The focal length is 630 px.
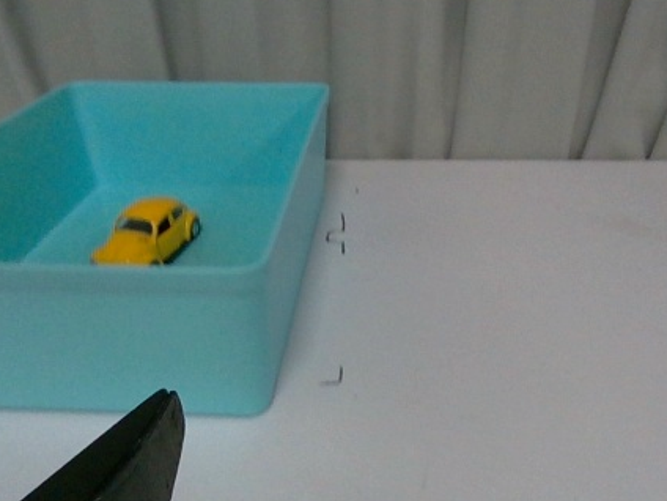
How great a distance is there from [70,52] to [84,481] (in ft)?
1.946

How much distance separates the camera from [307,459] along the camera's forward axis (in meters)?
0.338

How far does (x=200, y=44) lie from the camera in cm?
58.1

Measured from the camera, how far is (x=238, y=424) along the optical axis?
0.360m

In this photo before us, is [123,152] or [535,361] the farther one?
[123,152]

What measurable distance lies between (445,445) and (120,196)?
0.413 m

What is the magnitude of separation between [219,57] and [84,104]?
0.435ft

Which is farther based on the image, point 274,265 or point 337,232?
point 337,232

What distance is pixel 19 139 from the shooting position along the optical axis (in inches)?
20.71

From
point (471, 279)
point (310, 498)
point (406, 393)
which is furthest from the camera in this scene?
point (471, 279)

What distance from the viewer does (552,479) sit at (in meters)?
0.322

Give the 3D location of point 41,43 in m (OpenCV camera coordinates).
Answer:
(-0.265, -0.188, 0.588)

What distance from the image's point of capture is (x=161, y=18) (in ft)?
1.875

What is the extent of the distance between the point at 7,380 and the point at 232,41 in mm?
353

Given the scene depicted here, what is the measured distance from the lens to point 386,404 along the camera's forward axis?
1.219ft

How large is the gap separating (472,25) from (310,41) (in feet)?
0.479

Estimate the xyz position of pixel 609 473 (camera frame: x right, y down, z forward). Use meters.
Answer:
(0.147, 0.119, 0.323)

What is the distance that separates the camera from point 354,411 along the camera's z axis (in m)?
0.366

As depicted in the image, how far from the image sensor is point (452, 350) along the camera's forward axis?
16.23 inches

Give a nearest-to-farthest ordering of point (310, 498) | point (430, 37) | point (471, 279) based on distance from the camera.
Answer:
point (310, 498), point (471, 279), point (430, 37)

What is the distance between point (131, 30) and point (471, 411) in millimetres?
445

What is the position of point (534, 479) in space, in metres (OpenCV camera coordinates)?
(0.106, 0.121, 0.322)

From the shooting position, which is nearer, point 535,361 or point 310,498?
point 310,498
